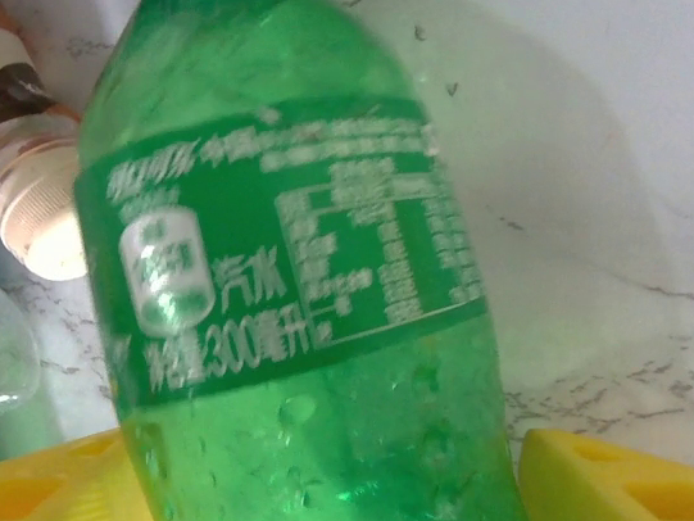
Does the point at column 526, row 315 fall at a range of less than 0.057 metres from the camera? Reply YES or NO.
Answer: NO
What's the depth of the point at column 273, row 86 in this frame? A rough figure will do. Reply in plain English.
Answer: The camera is 0.07 metres from the point at column 273, row 86.
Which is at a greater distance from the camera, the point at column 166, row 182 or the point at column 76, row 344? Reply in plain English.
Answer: The point at column 76, row 344 sits farther back.
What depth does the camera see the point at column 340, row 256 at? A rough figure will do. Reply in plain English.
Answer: I'd say 0.06 metres.
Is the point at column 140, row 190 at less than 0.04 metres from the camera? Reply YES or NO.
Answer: NO
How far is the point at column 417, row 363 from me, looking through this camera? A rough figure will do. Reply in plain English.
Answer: About 0.06 metres.
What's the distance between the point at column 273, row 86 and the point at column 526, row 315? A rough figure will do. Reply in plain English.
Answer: Roughly 0.07 metres.
